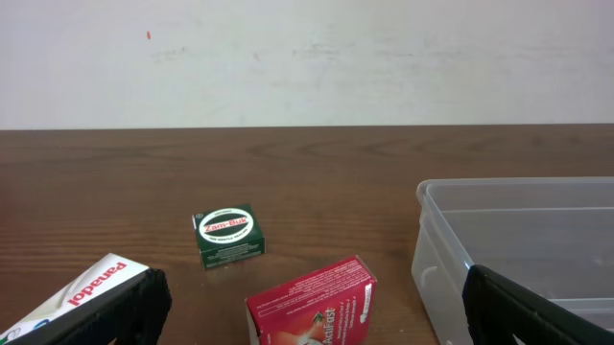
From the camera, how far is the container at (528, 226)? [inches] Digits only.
11.9
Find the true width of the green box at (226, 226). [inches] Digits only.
2.5
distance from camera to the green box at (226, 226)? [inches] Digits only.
12.8
